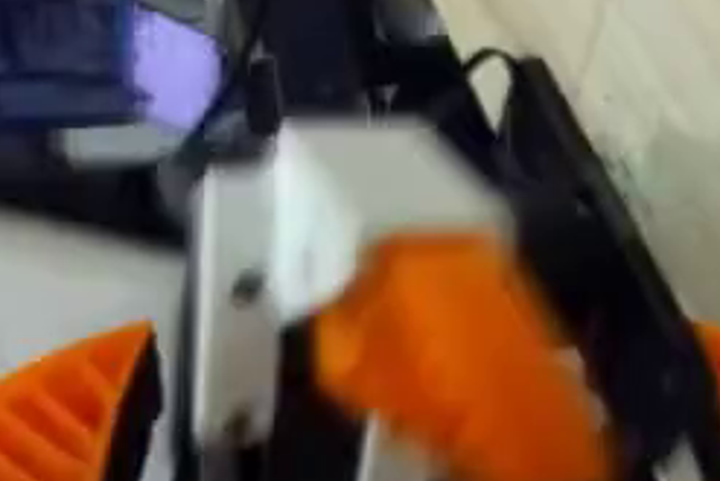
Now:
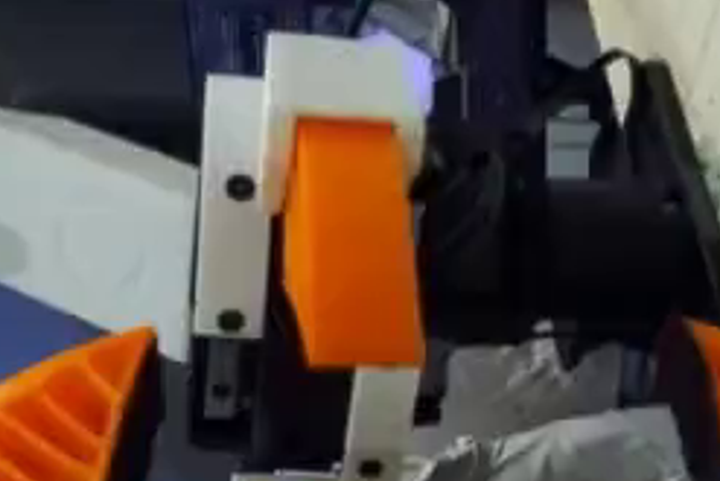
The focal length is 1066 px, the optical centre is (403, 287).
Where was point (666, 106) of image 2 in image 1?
[552, 104]
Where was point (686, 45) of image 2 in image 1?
[566, 41]
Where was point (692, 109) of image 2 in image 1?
[583, 106]
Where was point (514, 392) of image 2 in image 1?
hidden
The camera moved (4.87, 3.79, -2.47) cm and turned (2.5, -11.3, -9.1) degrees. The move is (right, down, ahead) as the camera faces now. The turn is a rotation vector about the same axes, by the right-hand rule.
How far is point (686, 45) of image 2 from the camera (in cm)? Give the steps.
Same point in image 1: (566, 41)
Lens distortion: small
Corrected for the turn = (566, 41) rotated by (-2.5, 11.3, 9.1) degrees = (823, 125)
Disparity in x = 823 - 686 = 137 px
Pixels from centre = 823 - 403 = 420 px
Depth = (focal length * move right - pixels from centre * move ahead) / disparity = (1066 * 4.87 - 420 * (-2.47)) / 137 = (5191.42 - (-1037.4)) / 137 = 6228.82 / 137 = 45.5 cm
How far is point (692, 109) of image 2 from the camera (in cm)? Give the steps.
Same point in image 1: (583, 106)
Lens distortion: small
Corrected for the turn = (583, 106) rotated by (-2.5, 11.3, 9.1) degrees = (832, 194)
Disparity in x = 832 - 692 = 140 px
Pixels from centre = 832 - 403 = 429 px
Depth = (focal length * move right - pixels from centre * move ahead) / disparity = (1066 * 4.87 - 429 * (-2.47)) / 140 = (5191.42 - (-1059.63)) / 140 = 6251.05 / 140 = 44.7 cm
